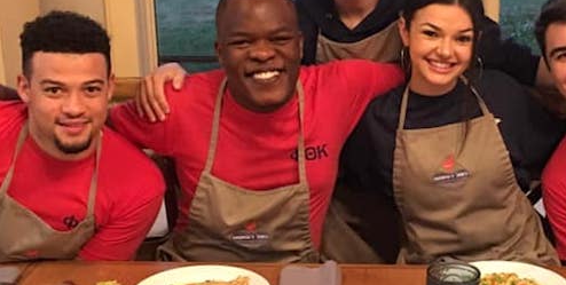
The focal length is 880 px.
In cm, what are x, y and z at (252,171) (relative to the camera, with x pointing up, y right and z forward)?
(-7, -7, 214)

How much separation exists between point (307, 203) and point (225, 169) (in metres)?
0.21

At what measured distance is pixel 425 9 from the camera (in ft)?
6.69

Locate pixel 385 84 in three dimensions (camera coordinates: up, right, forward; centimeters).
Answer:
(15, 26, 223)

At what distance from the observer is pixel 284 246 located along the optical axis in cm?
218

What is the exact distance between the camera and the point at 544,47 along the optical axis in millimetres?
2052

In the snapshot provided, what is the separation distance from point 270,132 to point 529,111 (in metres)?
0.66

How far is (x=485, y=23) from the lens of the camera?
7.41 ft

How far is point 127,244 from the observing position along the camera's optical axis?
2.05 metres

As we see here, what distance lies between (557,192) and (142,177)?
96 cm

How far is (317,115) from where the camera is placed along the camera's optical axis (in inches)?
84.9

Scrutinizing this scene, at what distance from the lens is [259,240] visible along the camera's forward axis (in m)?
2.16

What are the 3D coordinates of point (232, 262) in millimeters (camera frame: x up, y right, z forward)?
(-267, -111, 2001)

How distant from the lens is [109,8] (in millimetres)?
3306

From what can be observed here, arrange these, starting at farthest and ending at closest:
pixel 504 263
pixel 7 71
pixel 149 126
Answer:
pixel 7 71 → pixel 149 126 → pixel 504 263

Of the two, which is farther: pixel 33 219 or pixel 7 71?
pixel 7 71

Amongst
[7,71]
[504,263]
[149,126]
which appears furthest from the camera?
[7,71]

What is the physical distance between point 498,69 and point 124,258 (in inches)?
42.8

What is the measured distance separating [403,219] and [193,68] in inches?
66.5

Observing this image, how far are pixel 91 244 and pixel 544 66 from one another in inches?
48.3

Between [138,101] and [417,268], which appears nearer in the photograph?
[417,268]

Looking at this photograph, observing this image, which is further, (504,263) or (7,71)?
(7,71)

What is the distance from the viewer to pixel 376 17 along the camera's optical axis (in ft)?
7.94
